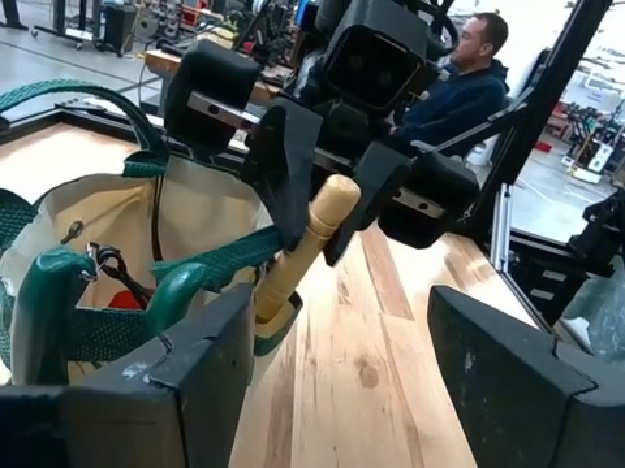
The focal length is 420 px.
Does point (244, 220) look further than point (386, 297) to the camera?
No

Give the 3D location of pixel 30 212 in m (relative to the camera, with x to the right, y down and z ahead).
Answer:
(-0.111, -0.008, 0.163)

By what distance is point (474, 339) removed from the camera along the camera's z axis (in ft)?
0.273

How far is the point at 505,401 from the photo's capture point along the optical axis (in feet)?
0.242

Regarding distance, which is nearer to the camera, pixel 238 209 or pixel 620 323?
pixel 238 209

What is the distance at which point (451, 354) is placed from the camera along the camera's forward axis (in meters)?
0.093

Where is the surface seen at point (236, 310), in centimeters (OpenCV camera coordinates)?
(-1.6, 1.6, 8.7)

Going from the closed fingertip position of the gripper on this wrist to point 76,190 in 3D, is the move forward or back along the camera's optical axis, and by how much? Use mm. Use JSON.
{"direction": "forward", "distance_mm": 98}

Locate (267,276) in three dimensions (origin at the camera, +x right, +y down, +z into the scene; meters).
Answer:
(-0.024, 0.022, 0.224)

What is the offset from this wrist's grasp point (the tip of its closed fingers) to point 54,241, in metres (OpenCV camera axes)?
(-0.124, -0.017, 0.076)

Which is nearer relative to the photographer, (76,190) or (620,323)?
(76,190)

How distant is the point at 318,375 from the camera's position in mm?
356

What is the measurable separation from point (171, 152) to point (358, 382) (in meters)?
0.241

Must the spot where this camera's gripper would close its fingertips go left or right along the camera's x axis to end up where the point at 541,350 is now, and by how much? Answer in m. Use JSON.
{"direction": "right", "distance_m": 0.030}

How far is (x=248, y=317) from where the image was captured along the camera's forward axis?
0.314 ft

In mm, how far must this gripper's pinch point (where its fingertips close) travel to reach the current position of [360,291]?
395

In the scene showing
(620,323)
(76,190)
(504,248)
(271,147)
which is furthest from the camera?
(620,323)

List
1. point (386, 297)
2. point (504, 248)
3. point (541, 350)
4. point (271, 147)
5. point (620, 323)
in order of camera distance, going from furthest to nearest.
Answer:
point (620, 323)
point (504, 248)
point (386, 297)
point (271, 147)
point (541, 350)

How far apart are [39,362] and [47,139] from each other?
0.618m

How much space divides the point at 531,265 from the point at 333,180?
2.387 feet

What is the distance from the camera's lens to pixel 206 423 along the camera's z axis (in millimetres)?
70

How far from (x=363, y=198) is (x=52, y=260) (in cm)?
15.8

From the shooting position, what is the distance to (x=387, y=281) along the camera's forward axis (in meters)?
0.542

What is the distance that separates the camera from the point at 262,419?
0.300 meters

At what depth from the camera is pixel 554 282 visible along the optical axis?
2.665 feet

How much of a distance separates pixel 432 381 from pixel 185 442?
372 millimetres

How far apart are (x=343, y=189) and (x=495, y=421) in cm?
13.2
